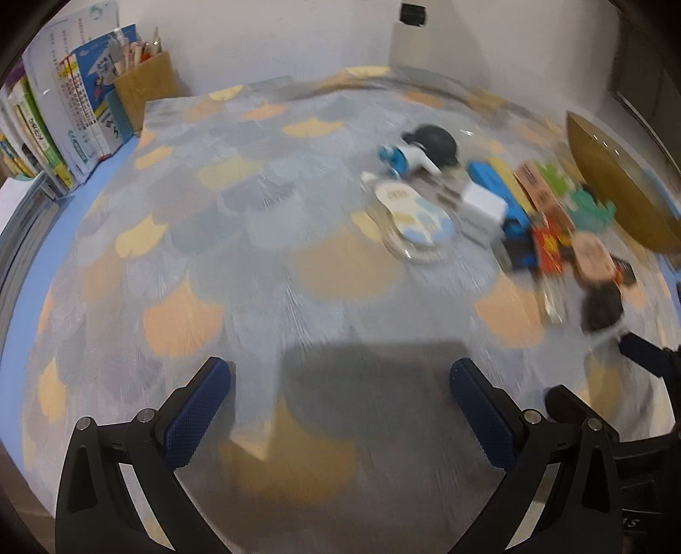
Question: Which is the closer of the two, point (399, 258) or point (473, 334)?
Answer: point (473, 334)

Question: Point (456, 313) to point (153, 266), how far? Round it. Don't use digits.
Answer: eighteen centimetres

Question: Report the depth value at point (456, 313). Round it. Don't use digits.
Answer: thirteen centimetres

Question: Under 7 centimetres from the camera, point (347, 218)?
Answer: no

